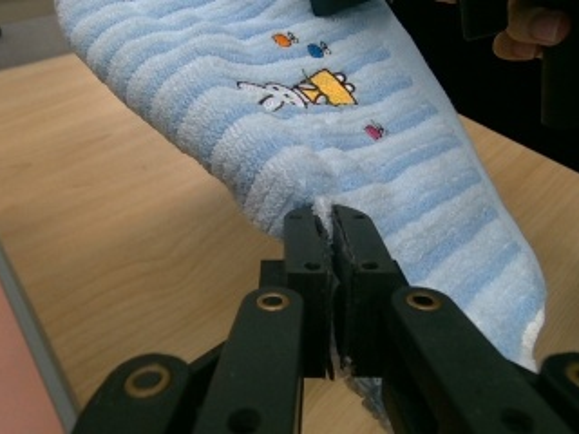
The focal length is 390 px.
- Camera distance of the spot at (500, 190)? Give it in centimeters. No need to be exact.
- 35 centimeters
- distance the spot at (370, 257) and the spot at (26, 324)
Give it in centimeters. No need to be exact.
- 13 centimeters
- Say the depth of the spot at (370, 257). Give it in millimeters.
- 82 millimeters
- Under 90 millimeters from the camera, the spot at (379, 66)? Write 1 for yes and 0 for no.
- 0
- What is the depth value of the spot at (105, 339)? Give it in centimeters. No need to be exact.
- 23 centimeters
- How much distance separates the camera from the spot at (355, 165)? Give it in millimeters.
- 146 millimeters
